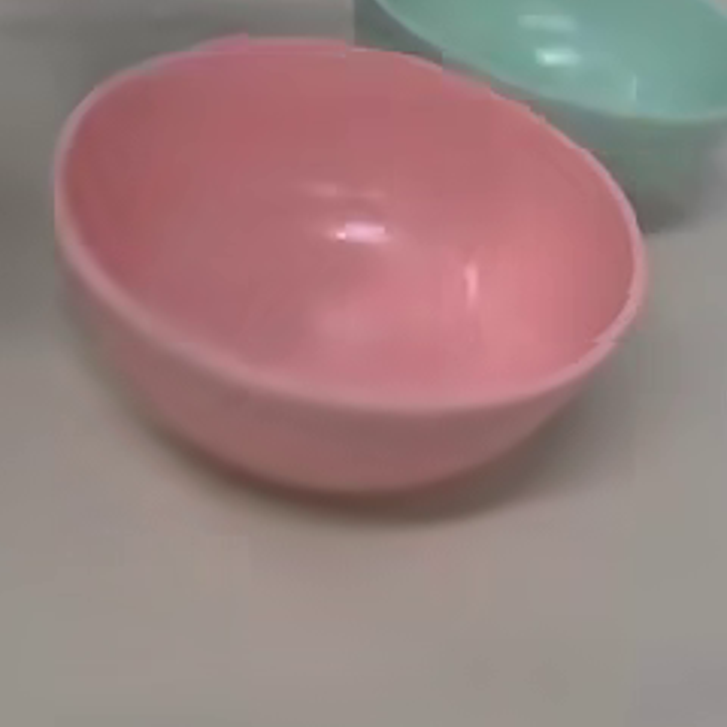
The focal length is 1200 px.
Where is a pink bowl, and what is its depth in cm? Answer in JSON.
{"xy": [340, 265], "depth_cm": 32.3}
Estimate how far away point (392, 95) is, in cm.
31.8
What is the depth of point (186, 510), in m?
0.259
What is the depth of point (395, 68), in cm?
31.5
